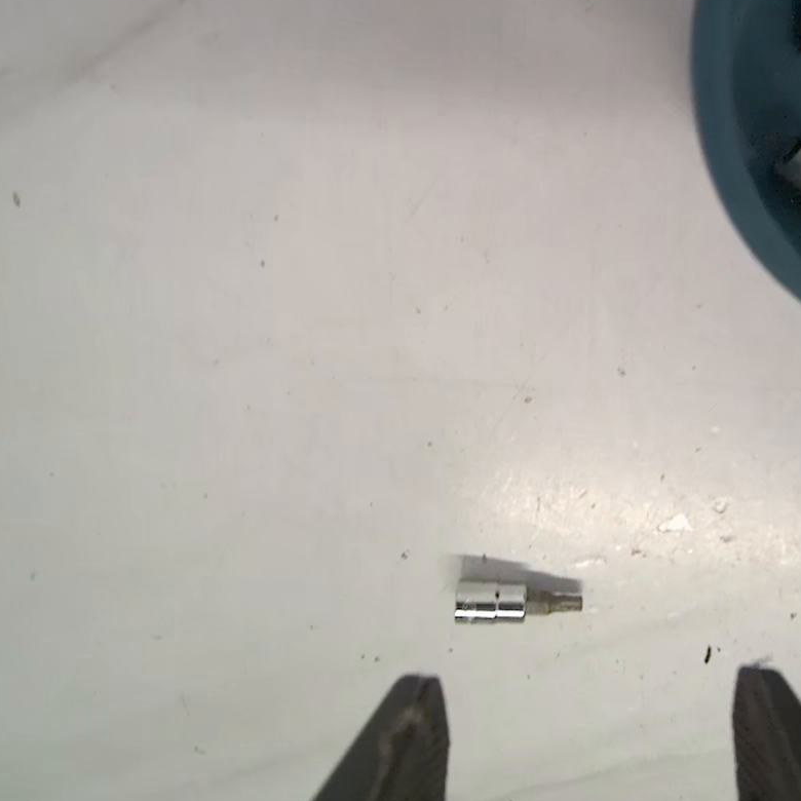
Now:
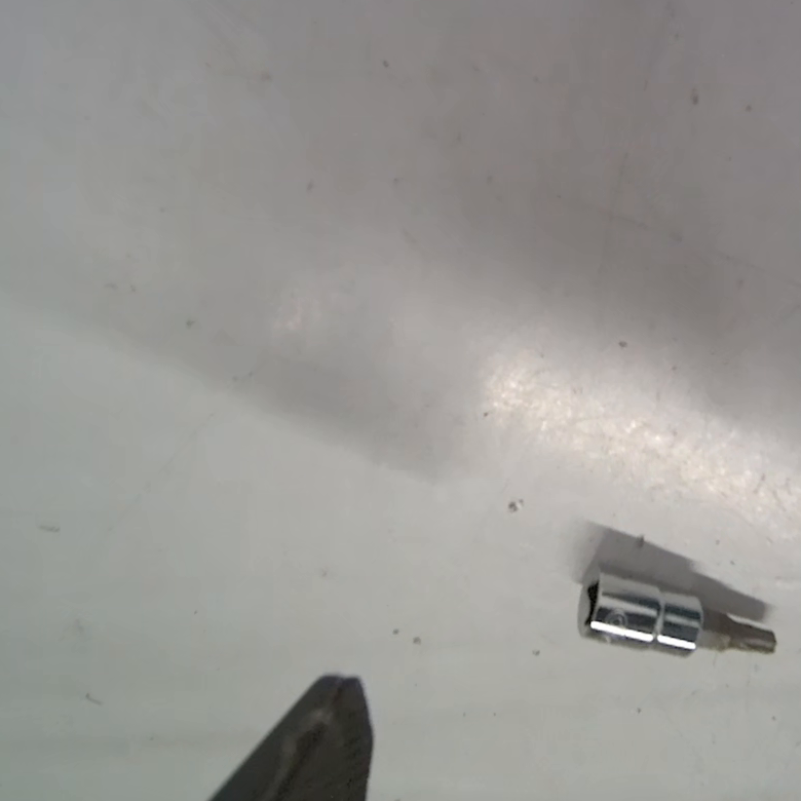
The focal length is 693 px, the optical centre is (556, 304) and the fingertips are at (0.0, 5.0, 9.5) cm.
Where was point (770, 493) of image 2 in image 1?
[547, 507]
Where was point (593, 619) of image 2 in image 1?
[455, 610]
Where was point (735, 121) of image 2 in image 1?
[442, 315]
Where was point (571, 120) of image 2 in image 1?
[363, 338]
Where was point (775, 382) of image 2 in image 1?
[521, 442]
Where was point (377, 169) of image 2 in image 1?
[277, 390]
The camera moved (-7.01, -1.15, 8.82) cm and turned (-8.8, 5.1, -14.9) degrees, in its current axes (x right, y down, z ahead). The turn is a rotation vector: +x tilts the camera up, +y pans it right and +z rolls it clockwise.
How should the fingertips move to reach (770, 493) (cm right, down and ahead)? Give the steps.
Same point in image 1: (547, 507)
Lens distortion: small
Corrected for the turn = (547, 507) rotated by (8.8, -5.1, 14.9) degrees = (450, 381)
Parallax in x = 450 - 770 = -320 px
Pixels from centre = 450 - 556 = -106 px
Depth = (focal length · move right - pixels from centre · move ahead) / parallax = (693 · (-7.01) - (-106) · 8.82) / (-320) = (-4857.93 - (-934.92)) / (-320) = -3923.01 / (-320) = 12.3 cm
Right of the camera ≈ 3.8 cm
Down from the camera ≈ 3.1 cm
From the fingertips = (right, down, depth) - fingertips = (3.8, 3.1, 12.3) - (0.0, 5.0, 9.5) = (3.8, -1.9, 2.8) cm
Is that point where the fingertips would close? no
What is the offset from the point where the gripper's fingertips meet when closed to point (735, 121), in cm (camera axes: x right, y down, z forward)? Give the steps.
Same point in image 1: (442, 315)
Lens distortion: small
Corrected for the turn = (442, 315) rotated by (8.8, -5.1, 14.9) degrees = (391, 169)
Parallax in x = 391 - 735 = -344 px
Pixels from centre = 391 - 556 = -165 px
Depth = (focal length · move right - pixels from centre · move ahead) / parallax = (693 · (-7.01) - (-165) · 8.82) / (-344) = (-4857.93 - (-1455.3)) / (-344) = -3402.63 / (-344) = 9.9 cm
Right of the camera ≈ 2.6 cm
Down from the camera ≈ -2.4 cm
From the fingertips = (right, down, depth) - fingertips = (2.6, -2.4, 9.9) - (0.0, 5.0, 9.5) = (2.6, -7.4, 0.4) cm
Is that point where the fingertips would close? no
